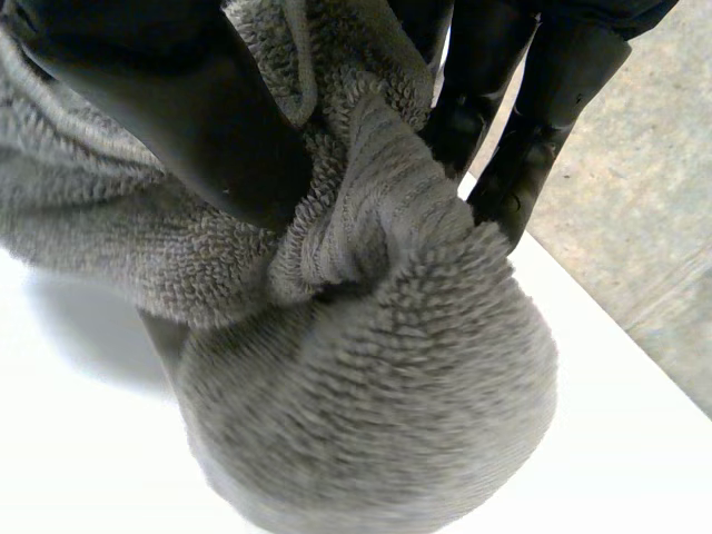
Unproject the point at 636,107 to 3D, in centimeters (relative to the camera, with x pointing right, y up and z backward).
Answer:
(37.0, 20.3, -56.4)

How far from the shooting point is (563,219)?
2.104 ft

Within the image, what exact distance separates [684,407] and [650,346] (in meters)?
0.091

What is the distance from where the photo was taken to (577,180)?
62.5 centimetres

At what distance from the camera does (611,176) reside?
58.7 centimetres

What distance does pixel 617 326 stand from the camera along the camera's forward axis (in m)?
0.536

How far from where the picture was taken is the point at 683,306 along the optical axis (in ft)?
1.693

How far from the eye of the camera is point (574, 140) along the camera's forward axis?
0.630m

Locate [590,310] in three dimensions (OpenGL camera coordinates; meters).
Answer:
(0.298, -0.060, -0.545)

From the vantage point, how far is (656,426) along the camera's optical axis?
1.436 ft

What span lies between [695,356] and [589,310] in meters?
0.122

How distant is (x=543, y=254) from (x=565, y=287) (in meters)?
0.069

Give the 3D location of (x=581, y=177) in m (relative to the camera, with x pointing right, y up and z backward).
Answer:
(0.327, 0.123, -0.622)

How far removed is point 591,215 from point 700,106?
170 mm

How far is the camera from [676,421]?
1.488 feet

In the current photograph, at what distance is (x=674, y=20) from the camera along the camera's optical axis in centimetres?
53.1

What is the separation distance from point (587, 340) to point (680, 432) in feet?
0.393

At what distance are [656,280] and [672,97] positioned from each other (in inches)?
8.89
